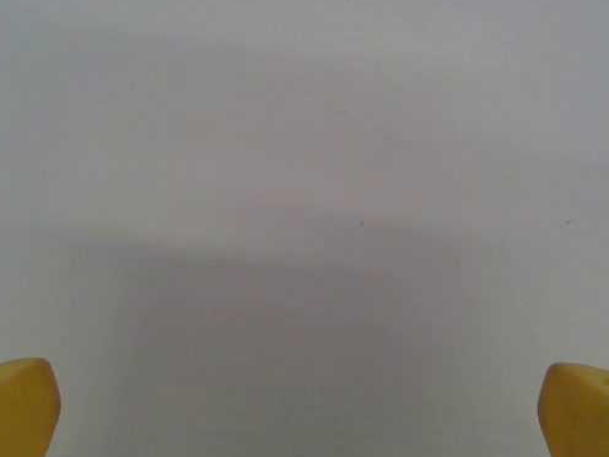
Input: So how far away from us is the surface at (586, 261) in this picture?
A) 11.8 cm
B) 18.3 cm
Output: B)
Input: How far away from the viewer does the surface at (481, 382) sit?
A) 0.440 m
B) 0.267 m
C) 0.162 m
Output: C)
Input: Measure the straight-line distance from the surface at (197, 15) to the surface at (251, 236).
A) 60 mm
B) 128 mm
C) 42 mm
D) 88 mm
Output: B)
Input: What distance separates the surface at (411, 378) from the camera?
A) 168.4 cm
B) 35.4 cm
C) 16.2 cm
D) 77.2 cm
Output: C)
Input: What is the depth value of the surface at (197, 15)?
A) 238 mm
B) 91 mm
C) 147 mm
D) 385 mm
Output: A)
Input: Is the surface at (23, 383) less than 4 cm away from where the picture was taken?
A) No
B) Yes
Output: A)
